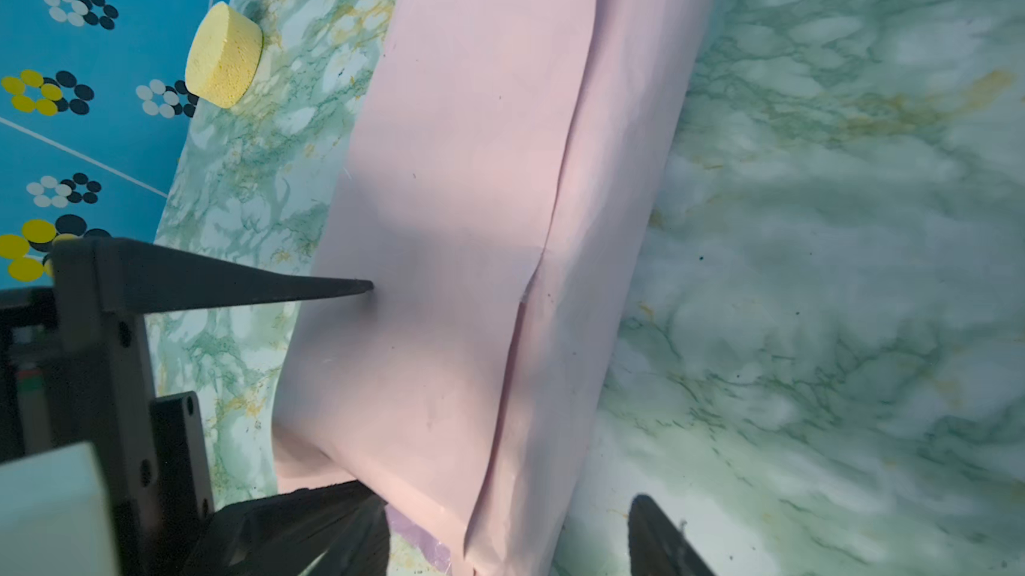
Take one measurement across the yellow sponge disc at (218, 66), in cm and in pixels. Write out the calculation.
True size ≈ 9.5 cm
Edge pixels: (203, 98), (244, 16)
Size in pixels = √((244 - 203)² + (98 - 16)²) = 92 px
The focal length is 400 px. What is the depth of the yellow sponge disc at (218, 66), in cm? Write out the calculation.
Distance = focal length × true size / size in pixels = 400 × 9.5 / 92 = 41.3 cm
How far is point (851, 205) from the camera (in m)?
0.153
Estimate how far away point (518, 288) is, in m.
0.129
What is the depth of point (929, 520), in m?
0.128
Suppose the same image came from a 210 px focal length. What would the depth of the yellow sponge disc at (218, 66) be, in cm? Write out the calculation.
Distance = focal length × true size / size in pixels = 210 × 9.5 / 92 = 21.7 cm
